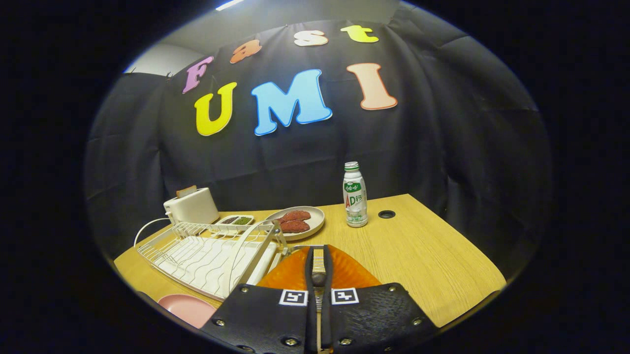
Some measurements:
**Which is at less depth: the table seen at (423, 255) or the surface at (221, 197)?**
The table seen at (423, 255)

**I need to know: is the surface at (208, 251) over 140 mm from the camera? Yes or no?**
Yes

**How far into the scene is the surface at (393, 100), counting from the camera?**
52.7 cm

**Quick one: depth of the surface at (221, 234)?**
43.6 cm

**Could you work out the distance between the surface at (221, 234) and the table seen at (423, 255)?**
56.8 cm

